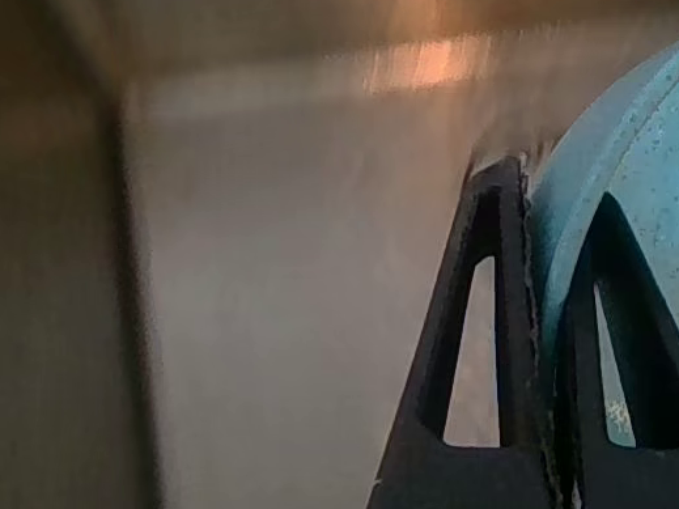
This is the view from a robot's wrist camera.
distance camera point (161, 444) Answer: About 0.446 m.
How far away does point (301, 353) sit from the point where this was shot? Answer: About 0.460 m.
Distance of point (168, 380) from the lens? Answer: About 0.456 m.
